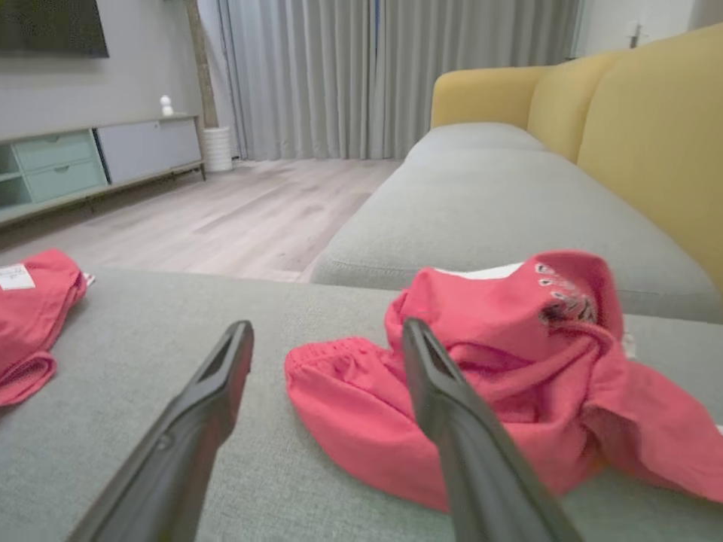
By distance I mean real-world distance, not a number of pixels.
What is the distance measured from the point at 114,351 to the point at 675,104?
996 mm

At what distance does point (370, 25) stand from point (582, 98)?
2424 millimetres

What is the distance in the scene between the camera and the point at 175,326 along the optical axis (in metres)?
0.315

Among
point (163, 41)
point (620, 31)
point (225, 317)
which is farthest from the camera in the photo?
point (163, 41)

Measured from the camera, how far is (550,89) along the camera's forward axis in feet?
6.120

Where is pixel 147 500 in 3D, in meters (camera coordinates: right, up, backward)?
(-0.038, -0.041, -0.059)

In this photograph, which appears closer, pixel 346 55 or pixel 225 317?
pixel 225 317

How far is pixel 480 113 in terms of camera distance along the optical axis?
8.159 feet

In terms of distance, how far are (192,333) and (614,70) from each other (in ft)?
4.581

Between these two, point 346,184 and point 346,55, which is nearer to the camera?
point 346,184

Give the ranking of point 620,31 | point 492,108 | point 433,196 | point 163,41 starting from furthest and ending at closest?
point 163,41
point 492,108
point 620,31
point 433,196

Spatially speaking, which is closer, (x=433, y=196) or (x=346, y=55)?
(x=433, y=196)

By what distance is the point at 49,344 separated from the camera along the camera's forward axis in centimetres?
27.8

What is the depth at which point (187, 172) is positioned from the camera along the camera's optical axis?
3.146 meters

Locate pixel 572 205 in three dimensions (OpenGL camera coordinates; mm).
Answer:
(376, 116, -713)

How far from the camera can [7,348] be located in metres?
0.241

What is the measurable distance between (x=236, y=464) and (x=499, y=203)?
63.7 centimetres

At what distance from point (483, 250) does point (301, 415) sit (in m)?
0.419

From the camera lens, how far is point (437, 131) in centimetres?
222.6

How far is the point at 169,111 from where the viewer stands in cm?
272.2

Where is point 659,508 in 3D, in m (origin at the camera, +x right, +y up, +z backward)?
(0.144, -0.114, -0.179)

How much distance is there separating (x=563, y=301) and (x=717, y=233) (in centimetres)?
54.7

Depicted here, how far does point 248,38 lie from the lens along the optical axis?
11.311 ft
